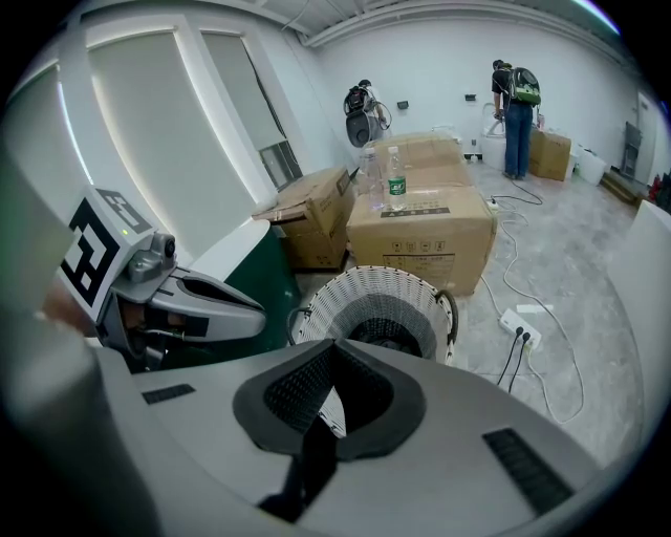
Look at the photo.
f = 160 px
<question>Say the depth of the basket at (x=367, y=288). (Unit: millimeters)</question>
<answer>560 mm</answer>
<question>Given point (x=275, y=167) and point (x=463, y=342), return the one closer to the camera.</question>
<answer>Point (x=463, y=342)</answer>
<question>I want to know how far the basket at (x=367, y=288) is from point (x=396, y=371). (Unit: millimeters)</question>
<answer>505 mm</answer>
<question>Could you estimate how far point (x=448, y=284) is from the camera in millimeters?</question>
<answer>620 mm</answer>
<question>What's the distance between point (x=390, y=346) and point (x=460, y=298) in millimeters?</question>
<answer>435 mm</answer>
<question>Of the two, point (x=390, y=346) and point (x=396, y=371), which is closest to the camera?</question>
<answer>Point (x=396, y=371)</answer>
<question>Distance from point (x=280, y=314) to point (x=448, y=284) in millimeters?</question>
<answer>809 mm</answer>
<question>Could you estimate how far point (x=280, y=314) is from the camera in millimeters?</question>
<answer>757 mm</answer>
